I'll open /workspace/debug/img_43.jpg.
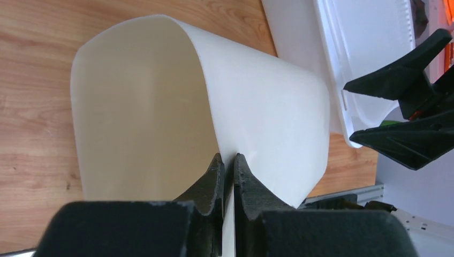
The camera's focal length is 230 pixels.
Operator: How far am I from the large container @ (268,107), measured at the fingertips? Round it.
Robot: roughly 5 cm
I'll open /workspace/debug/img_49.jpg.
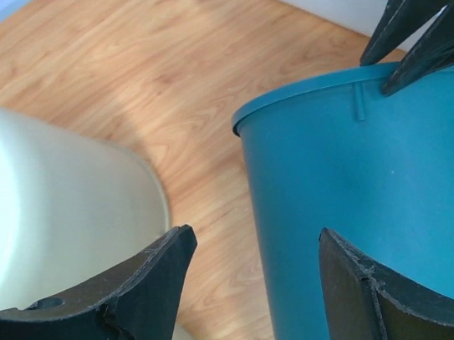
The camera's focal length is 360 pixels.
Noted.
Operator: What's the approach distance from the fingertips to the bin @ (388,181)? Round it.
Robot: roughly 8 cm
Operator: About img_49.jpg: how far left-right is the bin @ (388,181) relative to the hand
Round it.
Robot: right by 9 cm
